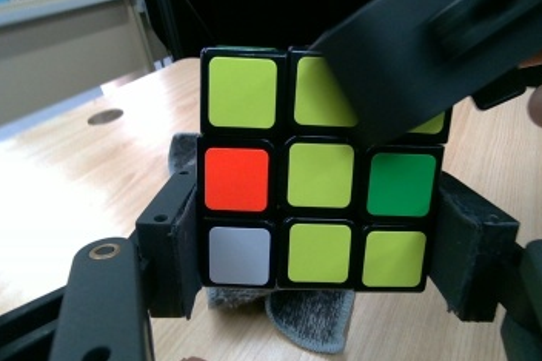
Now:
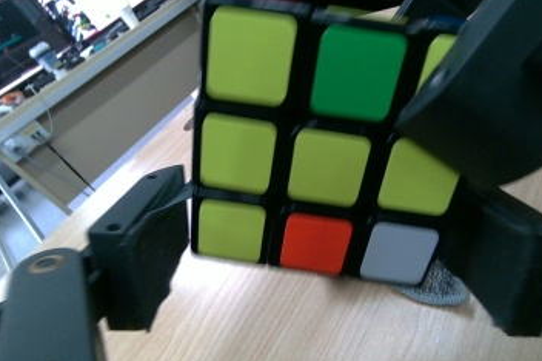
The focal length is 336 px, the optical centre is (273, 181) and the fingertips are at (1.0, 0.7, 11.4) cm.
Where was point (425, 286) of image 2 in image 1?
[309, 332]
